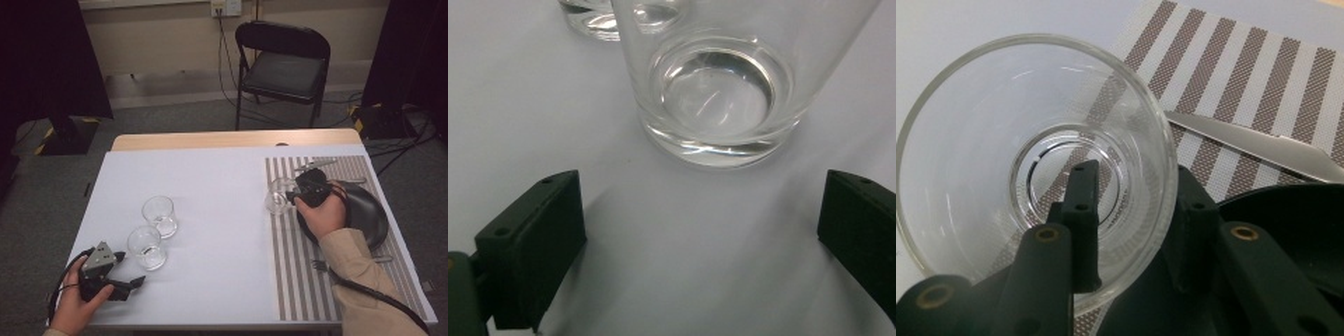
In this image, the surface at <949, 45> is behind the knife seen at <1257, 143> by roughly 3.0 centimetres.
The z-distance from the camera to the surface at <1190, 193> is 8.9 centimetres.
Straight-line distance, the knife seen at <1257, 143> to the surface at <1112, 312>: 12.5 centimetres.
Looking through the camera, the surface at <1066, 270> is about 5.9 centimetres away.
The distance of the surface at <1032, 187> from the surface at <949, 45> is about 13.3 centimetres.
